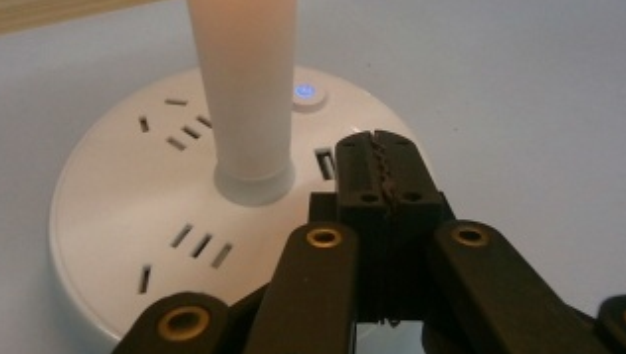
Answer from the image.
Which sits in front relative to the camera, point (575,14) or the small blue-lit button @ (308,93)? The small blue-lit button @ (308,93).
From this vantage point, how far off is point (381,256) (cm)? 7.7 cm.
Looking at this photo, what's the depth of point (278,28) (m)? 0.086 m.
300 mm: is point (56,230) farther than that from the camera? No.
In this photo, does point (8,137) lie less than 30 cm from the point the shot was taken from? Yes.
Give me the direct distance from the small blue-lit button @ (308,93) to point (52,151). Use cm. 10.4 cm.
